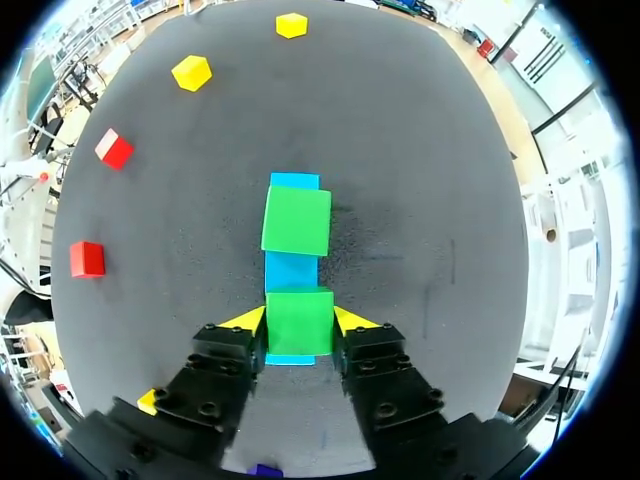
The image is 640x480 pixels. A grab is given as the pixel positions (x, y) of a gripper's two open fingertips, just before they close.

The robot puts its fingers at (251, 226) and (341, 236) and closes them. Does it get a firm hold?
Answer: Yes

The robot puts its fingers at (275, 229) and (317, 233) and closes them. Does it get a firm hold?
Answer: No

